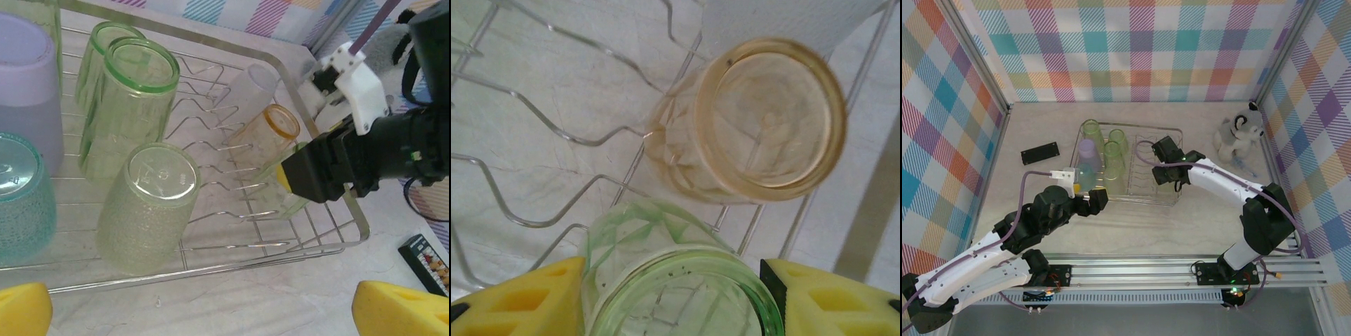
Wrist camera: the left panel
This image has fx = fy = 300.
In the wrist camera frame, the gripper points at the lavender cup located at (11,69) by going up.
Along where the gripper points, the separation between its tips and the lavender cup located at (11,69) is 13.8 cm.
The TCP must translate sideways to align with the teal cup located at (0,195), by 12.1 cm to the left.
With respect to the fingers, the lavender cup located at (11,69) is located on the left.
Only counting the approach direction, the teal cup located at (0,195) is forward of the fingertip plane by 9.2 cm.
